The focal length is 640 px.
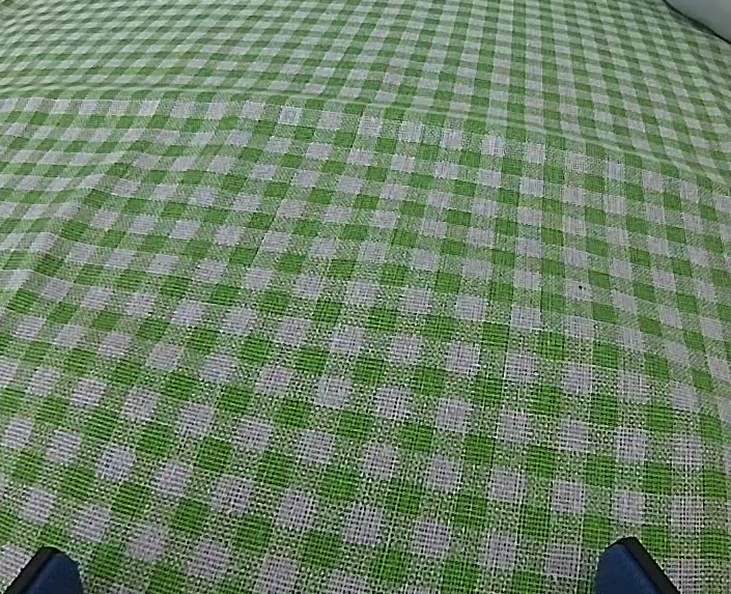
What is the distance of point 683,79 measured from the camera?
0.262 meters

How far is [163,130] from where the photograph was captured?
8.43 inches

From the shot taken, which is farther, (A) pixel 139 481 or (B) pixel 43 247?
(B) pixel 43 247

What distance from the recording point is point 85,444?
13.0 centimetres

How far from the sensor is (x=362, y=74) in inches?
9.49

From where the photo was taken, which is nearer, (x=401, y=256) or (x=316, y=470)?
(x=316, y=470)

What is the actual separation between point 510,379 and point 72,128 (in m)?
0.182

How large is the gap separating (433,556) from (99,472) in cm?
7.3

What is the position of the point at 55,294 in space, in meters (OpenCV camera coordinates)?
(-0.085, -0.002, 0.161)

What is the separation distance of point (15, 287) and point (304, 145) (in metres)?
0.101

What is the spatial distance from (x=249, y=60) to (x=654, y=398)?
0.199 meters

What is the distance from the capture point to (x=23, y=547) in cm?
11.3

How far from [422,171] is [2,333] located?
0.133 m

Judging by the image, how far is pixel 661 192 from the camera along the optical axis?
7.81 inches

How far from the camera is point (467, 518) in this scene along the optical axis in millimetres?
122

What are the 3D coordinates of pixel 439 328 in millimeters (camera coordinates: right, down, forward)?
(18, 7, 155)

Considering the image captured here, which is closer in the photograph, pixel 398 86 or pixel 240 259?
pixel 240 259

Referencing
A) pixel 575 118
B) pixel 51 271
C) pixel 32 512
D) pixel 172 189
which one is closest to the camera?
pixel 32 512

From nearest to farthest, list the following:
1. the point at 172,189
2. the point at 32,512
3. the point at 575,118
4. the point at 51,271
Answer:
the point at 32,512 < the point at 51,271 < the point at 172,189 < the point at 575,118

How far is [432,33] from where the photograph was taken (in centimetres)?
26.9

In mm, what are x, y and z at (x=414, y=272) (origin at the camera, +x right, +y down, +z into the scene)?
(13, -7, 168)

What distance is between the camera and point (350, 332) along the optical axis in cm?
15.4

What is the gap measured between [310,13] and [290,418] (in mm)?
218
